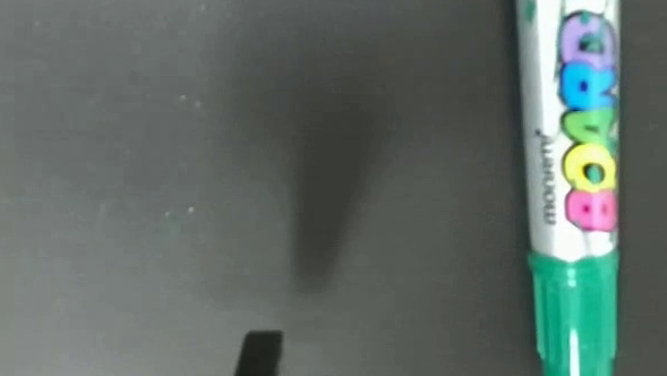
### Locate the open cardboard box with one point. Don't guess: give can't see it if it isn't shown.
can't see it

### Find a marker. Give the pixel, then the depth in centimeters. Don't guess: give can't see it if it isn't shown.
[578, 143], 15.7 cm

